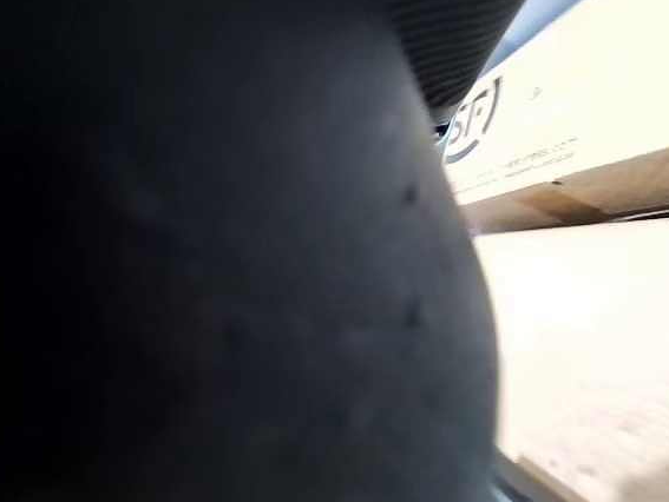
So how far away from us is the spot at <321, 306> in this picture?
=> 6.3 cm.
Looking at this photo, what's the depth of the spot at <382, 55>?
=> 6.7 cm or so.
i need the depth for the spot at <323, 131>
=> Estimated at 6.3 cm.
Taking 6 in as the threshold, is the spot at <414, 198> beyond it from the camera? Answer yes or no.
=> No.
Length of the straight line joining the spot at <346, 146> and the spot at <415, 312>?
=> It comes to 3.5 cm.
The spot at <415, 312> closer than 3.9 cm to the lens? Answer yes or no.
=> No.
